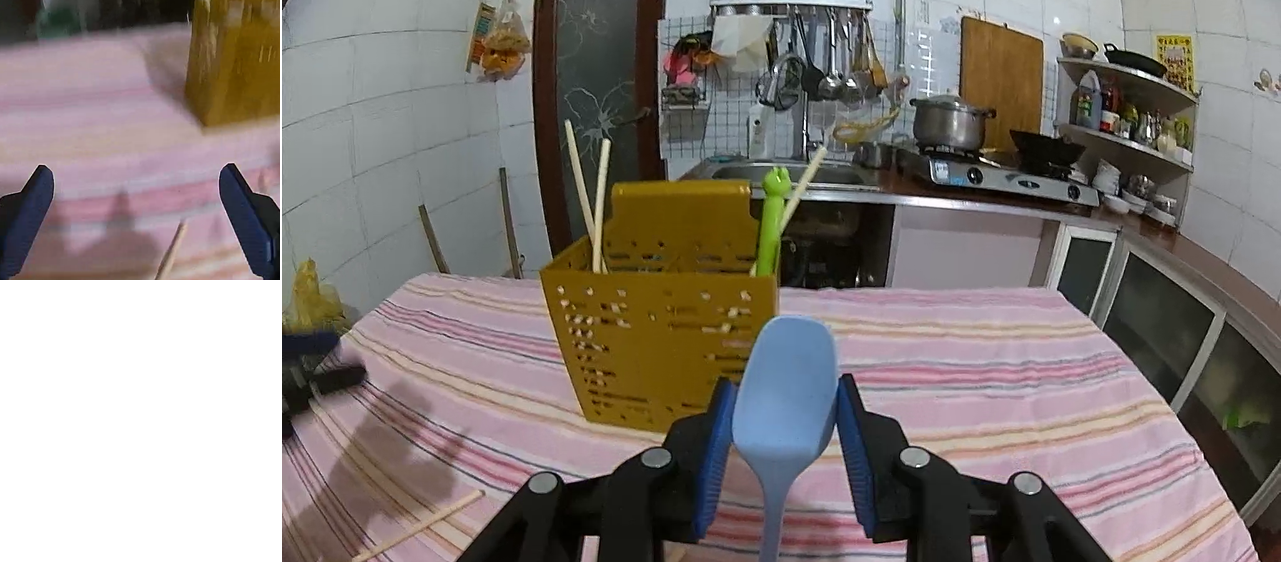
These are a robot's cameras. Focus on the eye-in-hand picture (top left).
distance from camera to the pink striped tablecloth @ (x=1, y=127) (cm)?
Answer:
Roughly 28.3 centimeters.
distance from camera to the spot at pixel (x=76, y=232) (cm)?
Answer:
Roughly 21.5 centimeters.
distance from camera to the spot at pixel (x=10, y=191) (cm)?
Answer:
Roughly 23.4 centimeters.
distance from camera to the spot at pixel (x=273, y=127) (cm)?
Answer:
Roughly 29.0 centimeters.
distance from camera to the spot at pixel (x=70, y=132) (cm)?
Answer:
Roughly 28.4 centimeters.
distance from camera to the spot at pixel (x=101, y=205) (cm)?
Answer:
Roughly 23.3 centimeters.
